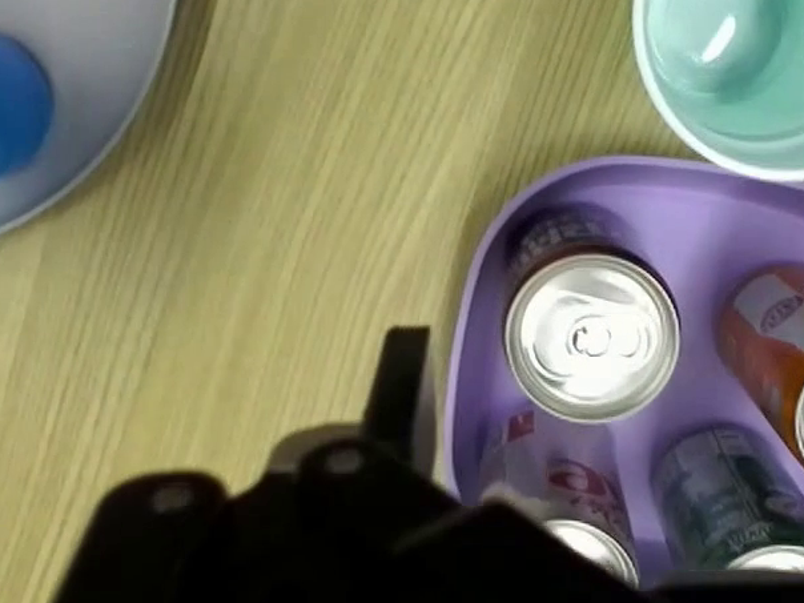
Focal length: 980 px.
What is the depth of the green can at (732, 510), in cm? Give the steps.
Physical size ~ 5.5 cm
Endpoints: (666, 533), (797, 489)
Size in pixels = sqrt((797 - 666)**2 + (533 - 489)**2) = 138 px
Distance = focal length * physical size / size in pixels = 980 * 5.5 / 138 = 39.1 cm
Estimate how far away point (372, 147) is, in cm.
40.0
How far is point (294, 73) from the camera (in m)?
0.394
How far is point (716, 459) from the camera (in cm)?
39.9
